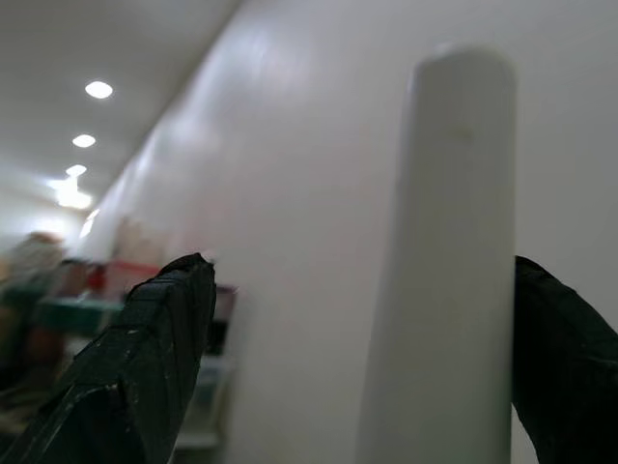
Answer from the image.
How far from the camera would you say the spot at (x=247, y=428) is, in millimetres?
803 mm
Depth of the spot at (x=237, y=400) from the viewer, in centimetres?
83.9 cm
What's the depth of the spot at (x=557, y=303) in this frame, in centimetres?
7.5 cm
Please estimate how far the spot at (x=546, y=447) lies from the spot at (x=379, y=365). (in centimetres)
3.3 cm
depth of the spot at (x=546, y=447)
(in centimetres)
7.3 cm
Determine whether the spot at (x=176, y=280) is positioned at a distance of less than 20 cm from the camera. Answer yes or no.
yes
